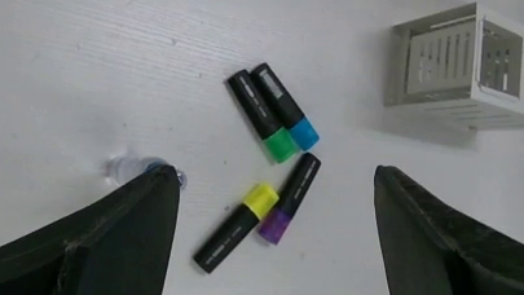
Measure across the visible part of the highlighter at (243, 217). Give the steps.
True size ≈ 10.4 cm
Endpoints: (199, 265), (272, 188)
Size in the image = √((272 - 199)² + (265 - 188)²) = 106 px
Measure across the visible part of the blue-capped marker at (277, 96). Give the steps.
True size ≈ 10.6 cm
Endpoints: (256, 67), (312, 146)
Size in the image = √((312 - 256)² + (146 - 67)²) = 97 px
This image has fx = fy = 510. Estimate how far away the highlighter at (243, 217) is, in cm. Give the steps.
Depth = focal length × true size / size in the image = 510 × 10.4 / 106 = 50.0 cm
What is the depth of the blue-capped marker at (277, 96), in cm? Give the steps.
Depth = focal length × true size / size in the image = 510 × 10.6 / 97 = 55.7 cm
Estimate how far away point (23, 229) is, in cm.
41.2
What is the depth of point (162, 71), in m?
0.483
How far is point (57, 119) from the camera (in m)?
0.430
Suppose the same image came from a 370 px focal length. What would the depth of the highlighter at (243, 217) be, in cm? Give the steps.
Depth = focal length × true size / size in the image = 370 × 10.4 / 106 = 36.3 cm
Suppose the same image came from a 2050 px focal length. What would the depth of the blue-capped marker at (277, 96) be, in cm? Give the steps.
Depth = focal length × true size / size in the image = 2050 × 10.6 / 97 = 224.0 cm
